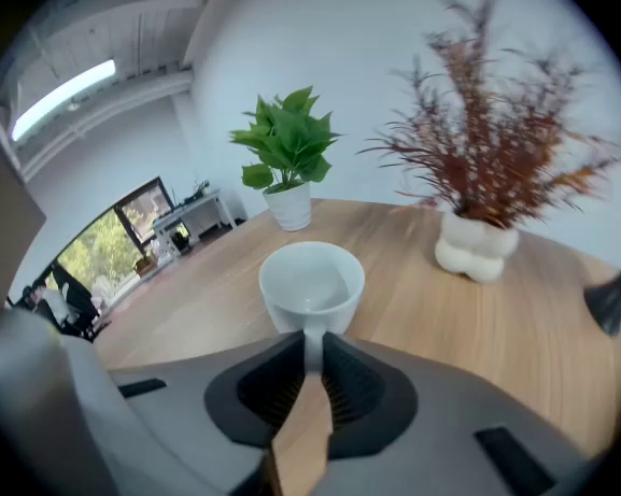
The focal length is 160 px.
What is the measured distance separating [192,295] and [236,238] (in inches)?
8.76

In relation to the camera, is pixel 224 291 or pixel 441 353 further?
pixel 224 291

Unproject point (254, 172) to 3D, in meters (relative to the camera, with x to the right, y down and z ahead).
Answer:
(-0.130, -0.176, 0.349)

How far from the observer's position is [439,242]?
0.213m

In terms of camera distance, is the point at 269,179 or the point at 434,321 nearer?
the point at 434,321

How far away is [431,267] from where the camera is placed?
0.218 meters

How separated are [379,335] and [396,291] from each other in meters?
0.070

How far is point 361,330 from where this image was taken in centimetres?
17.2

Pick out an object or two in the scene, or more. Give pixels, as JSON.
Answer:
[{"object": "white cup", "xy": [312, 286]}]

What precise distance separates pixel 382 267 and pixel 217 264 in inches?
14.49

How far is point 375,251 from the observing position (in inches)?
11.11

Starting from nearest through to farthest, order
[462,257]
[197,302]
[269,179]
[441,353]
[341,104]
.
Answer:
1. [441,353]
2. [462,257]
3. [197,302]
4. [269,179]
5. [341,104]

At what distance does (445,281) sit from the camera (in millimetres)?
190

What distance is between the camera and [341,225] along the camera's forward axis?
388 mm

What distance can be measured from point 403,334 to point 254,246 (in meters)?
0.361

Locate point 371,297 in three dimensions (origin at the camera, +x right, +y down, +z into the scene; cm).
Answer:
(8.3, 6.7, 20.6)

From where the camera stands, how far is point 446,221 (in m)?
0.187

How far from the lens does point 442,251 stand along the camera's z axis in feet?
0.680
